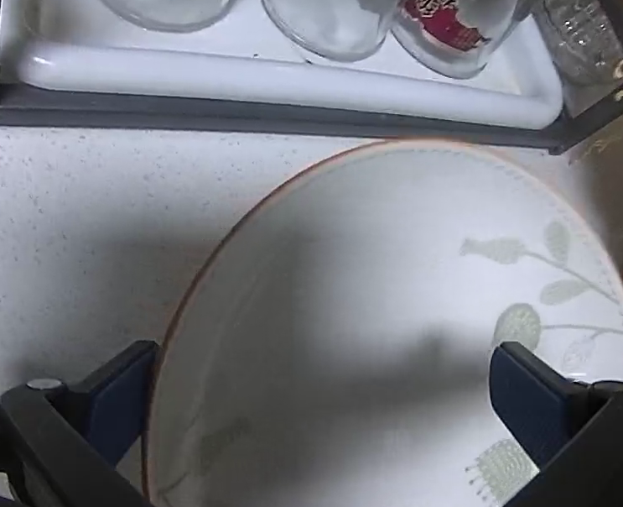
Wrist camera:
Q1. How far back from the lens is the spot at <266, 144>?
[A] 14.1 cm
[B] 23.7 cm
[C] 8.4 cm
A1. [B]

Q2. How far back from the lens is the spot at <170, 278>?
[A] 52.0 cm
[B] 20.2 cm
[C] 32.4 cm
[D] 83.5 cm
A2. [B]

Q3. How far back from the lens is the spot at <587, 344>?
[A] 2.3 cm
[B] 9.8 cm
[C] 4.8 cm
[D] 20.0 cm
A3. [D]

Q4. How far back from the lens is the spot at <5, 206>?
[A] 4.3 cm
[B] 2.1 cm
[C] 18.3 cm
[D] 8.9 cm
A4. [C]

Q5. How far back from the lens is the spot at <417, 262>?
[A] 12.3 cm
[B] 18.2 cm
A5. [B]

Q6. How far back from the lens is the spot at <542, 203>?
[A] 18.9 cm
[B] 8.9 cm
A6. [A]

